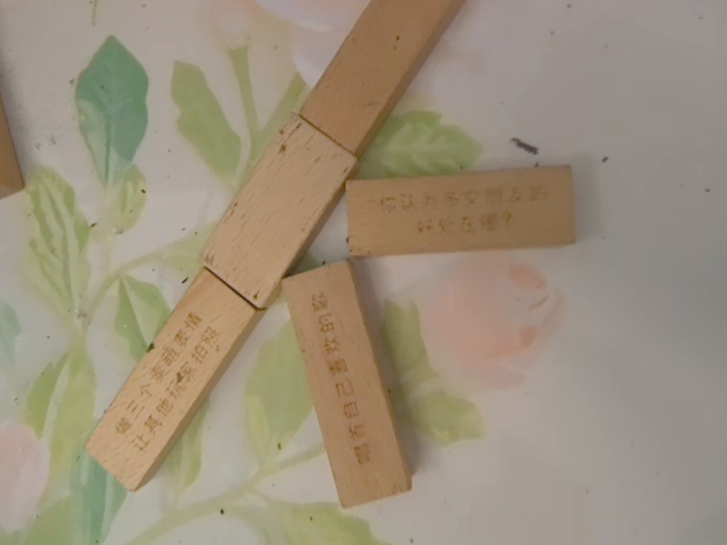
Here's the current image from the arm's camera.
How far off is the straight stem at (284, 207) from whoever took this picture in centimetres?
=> Its depth is about 21.3 cm.
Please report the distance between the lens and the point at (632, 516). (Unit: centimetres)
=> The camera is 21.4 cm from the point at (632, 516).
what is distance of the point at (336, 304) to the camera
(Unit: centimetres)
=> 21.2 cm or so.
